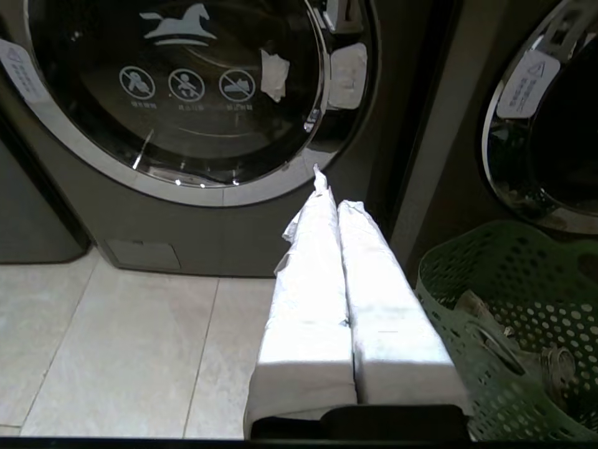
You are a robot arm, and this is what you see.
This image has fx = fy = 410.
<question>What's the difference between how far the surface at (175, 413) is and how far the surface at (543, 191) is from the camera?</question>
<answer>Depth difference is 16.1 cm.</answer>
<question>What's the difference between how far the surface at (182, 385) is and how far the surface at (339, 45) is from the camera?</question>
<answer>Depth difference is 32.5 cm.</answer>
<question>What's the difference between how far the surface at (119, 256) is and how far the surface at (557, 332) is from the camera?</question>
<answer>Depth difference is 15.9 cm.</answer>
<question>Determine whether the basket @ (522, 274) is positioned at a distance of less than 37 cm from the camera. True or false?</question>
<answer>false</answer>
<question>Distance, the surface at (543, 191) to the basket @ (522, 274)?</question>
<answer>Estimated: 21.1 cm.</answer>
